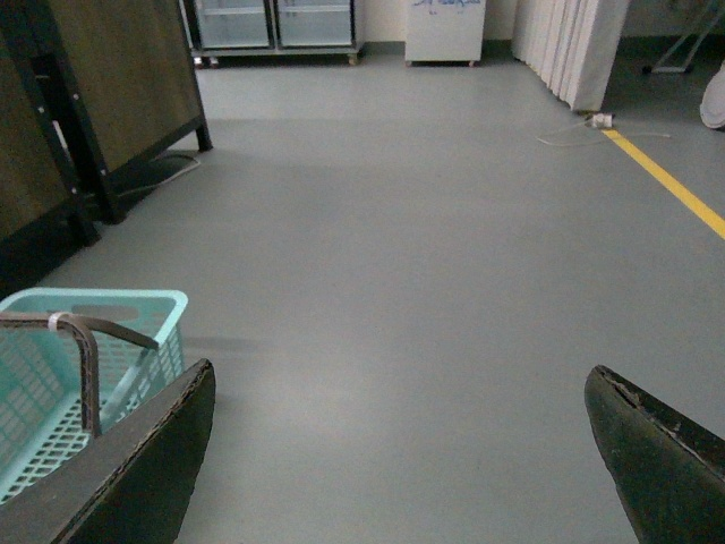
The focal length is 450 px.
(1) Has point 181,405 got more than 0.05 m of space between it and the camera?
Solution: Yes.
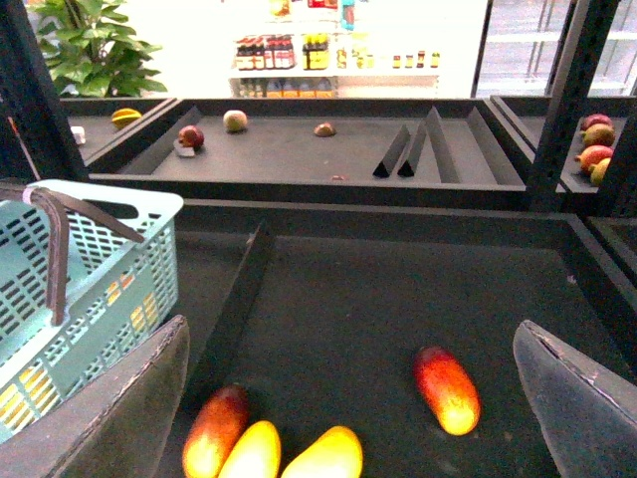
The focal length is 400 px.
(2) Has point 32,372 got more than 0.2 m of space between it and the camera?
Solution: Yes.
